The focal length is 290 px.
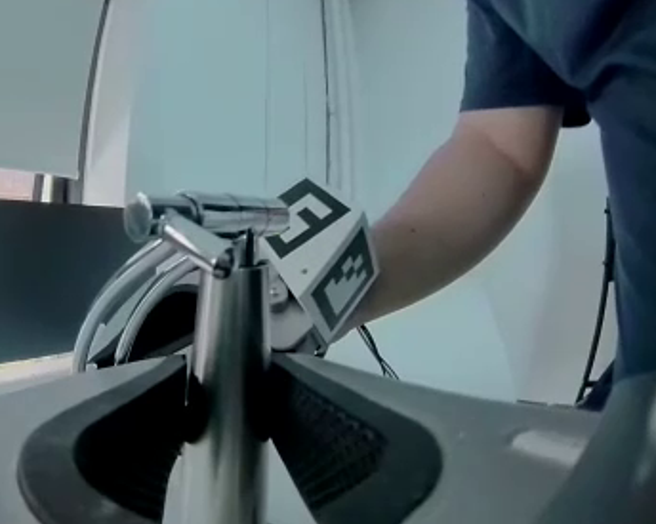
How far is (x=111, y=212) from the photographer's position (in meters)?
0.364

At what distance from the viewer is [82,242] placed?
32.7cm

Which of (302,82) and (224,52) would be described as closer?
(224,52)

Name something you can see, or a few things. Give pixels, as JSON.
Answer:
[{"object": "short crossbar joint", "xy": [201, 220]}, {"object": "lamp post", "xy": [225, 477]}]

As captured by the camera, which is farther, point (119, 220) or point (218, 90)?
point (218, 90)

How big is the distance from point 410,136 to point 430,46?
1.750ft

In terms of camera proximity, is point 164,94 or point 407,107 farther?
point 407,107

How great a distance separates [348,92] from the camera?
53.70 inches

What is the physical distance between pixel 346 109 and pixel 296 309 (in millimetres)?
1409

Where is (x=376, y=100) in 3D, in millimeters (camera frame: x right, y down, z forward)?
(312, -884, 1498)

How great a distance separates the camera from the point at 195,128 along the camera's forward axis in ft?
2.046

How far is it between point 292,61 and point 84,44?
824 millimetres

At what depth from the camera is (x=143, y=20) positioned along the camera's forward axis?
0.424 meters

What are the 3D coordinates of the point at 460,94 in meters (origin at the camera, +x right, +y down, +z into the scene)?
(0.736, -0.827, 1.367)

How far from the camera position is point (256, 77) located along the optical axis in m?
0.829

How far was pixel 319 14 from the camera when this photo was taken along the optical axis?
1.257 metres

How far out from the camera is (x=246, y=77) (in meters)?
0.782

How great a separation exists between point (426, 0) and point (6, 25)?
196.4 cm
